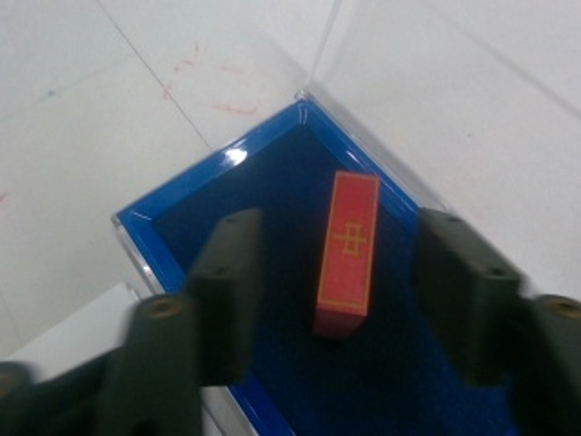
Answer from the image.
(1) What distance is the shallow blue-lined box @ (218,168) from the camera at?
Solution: About 6in
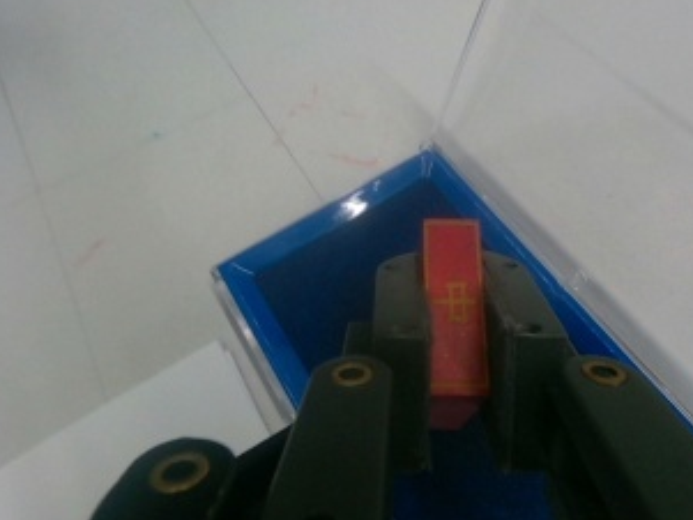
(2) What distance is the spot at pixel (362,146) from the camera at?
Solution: About 8in
